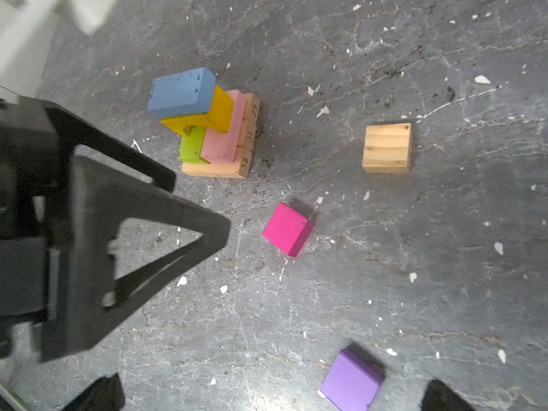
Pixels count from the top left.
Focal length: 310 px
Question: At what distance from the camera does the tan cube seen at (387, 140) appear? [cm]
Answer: 21.8 cm

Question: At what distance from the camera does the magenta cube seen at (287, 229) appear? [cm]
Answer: 24.2 cm

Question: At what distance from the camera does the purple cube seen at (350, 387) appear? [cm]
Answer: 19.7 cm

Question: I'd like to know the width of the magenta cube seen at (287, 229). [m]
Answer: 0.032 m

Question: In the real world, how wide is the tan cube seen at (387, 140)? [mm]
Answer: 30 mm

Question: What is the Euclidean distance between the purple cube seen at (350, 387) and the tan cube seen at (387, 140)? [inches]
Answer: 6.1 in

